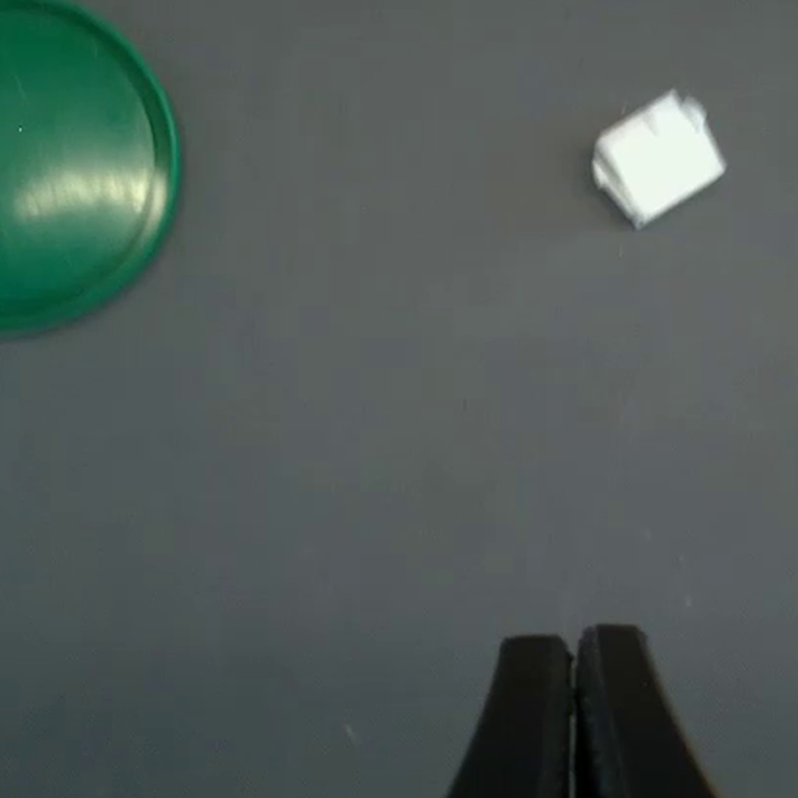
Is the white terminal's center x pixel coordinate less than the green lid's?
no

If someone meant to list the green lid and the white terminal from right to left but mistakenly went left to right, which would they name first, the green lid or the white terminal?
the green lid

